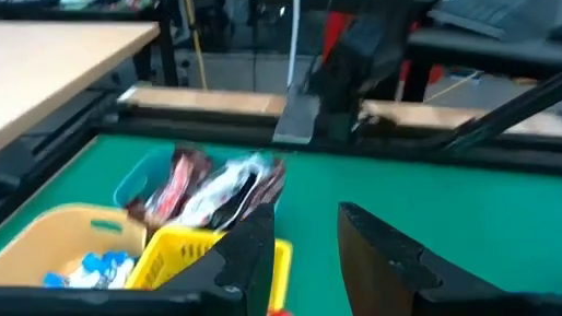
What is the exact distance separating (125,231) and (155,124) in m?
0.252

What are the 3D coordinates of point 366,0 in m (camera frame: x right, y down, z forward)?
(0.093, -0.172, 0.391)

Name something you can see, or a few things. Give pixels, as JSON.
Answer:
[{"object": "yellow bin", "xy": [194, 256]}]

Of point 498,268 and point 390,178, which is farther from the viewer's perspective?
point 390,178

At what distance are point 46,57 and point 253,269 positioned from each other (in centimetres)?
90.7

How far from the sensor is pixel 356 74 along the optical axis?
412 millimetres

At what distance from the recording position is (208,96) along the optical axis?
618mm

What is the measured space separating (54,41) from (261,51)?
236.9 centimetres

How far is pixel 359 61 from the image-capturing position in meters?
0.402

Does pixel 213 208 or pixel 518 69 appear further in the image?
pixel 518 69

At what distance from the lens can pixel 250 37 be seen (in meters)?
3.267

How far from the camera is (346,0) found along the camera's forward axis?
0.730 metres

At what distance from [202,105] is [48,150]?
9.33 inches

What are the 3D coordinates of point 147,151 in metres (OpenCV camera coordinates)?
(-0.189, -0.009, 0.486)

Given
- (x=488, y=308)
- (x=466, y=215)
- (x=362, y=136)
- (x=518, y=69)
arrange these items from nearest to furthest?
1. (x=488, y=308)
2. (x=466, y=215)
3. (x=362, y=136)
4. (x=518, y=69)

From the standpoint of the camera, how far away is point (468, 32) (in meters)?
0.722

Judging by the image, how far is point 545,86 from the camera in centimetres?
40.2

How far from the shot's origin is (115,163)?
1.514ft
